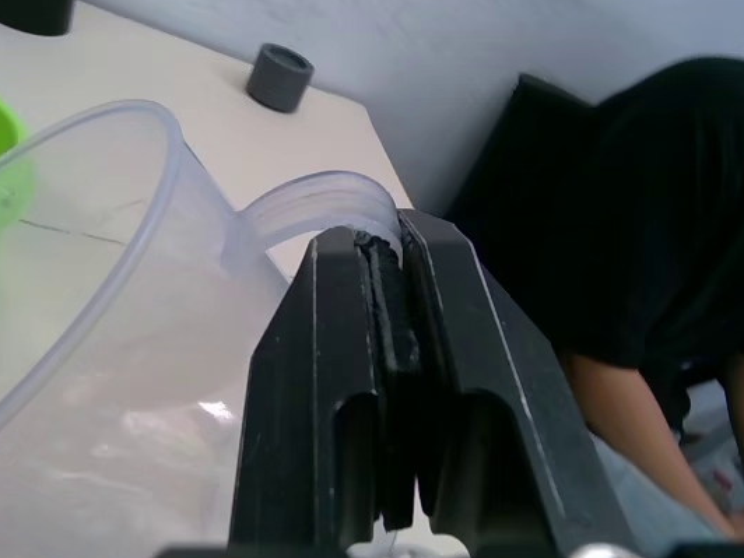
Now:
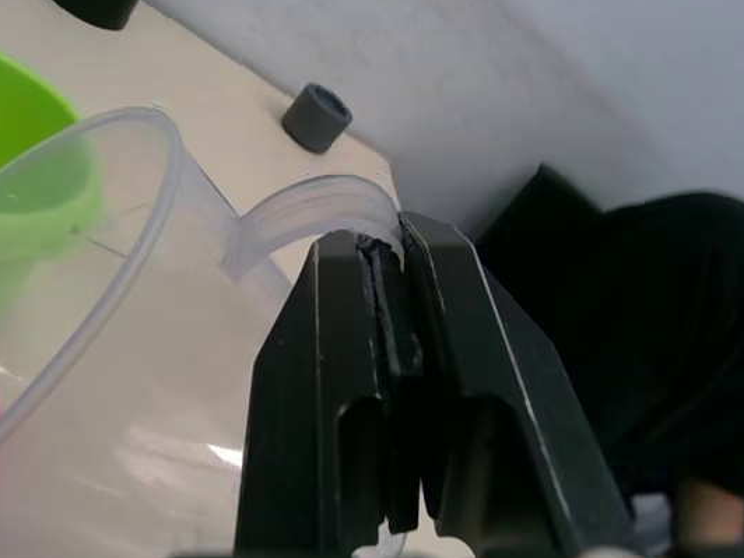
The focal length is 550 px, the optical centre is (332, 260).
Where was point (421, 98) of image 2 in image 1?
[382, 34]
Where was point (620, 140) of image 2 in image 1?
[597, 30]
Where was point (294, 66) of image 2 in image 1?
[244, 31]
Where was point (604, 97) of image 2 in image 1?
out of view
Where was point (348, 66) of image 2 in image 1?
[301, 19]
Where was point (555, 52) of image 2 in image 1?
out of view
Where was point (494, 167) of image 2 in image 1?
[474, 87]
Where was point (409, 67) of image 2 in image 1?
[362, 6]
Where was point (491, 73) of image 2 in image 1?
out of view
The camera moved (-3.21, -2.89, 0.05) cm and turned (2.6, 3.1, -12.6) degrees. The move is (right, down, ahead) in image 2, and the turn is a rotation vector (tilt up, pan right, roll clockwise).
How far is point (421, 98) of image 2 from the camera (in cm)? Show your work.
In image 1: (382, 34)
Lens distortion: small
With the camera's turn undone = (382, 34) rotated by (-2.6, -3.1, 12.6) degrees = (396, 76)
Shift in x = 396 - 421 = -25 px
Pixels from centre = 396 - 332 = 64 px
Depth = (focal length · move right - pixels from centre · move ahead) / shift = (550 · (-3.21) - 64 · 0.05) / (-25) = (-1765.5 - 3.2) / (-25) = -1768.7 / (-25) = 70.7 cm
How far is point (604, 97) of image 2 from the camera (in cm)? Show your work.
In image 1: out of view, so can't triangulate
Estimated depth ≈ 75.3 cm
